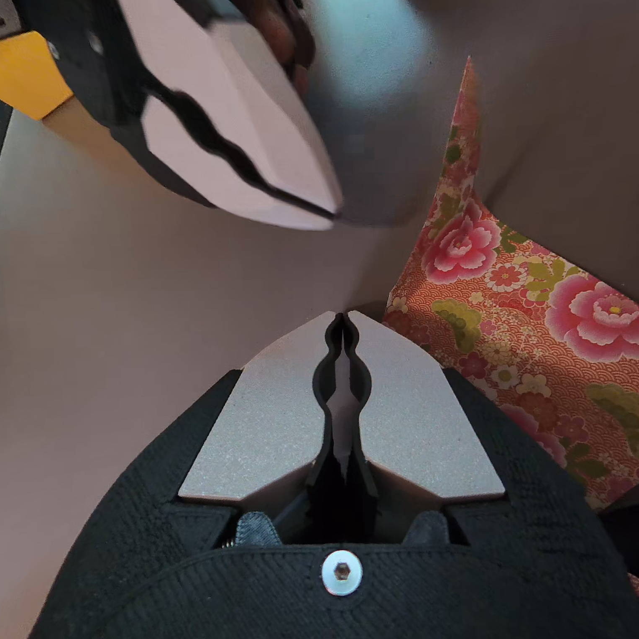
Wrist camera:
Query: Check which of the spot at (256, 373) and the spot at (21, 182) is farther from the camera. Use a full sentence.
Result: Of the two, the spot at (256, 373) and the spot at (21, 182), the farther is the spot at (21, 182).
Query: Check which of the spot at (169, 448) and the spot at (535, 263) is farther from the camera. Use a full sentence.
Result: Of the two, the spot at (169, 448) and the spot at (535, 263), the farther is the spot at (535, 263).
Query: Check which of the spot at (331, 569) and the spot at (492, 7) is farther from the camera. Use a full sentence.
Result: Of the two, the spot at (331, 569) and the spot at (492, 7), the farther is the spot at (492, 7).
Query: please estimate depth for the spot at (389, 200)
[cm] A rough figure will do. Use a full sentence.
Result: The image puts the spot at (389, 200) at a depth of 16 cm.
Query: Distance from the spot at (21, 182) to the spot at (535, 263)? [cm] A rough figure will do. Use a full sentence.
Result: From the spot at (535, 263) to the spot at (21, 182) it is 43 cm.
Query: Between the spot at (492, 7) and the spot at (256, 373), how far is it? [cm] A rough figure will do. Use a full sentence.
Result: Measured in 3D, the distance from the spot at (256, 373) to the spot at (492, 7) is 20 cm.
Query: What is the Euclidean distance between the spot at (389, 200) and the spot at (169, 448)? [cm] A rough figure will do. Use a full sentence.
Result: The vector from the spot at (389, 200) to the spot at (169, 448) has a length of 13 cm.
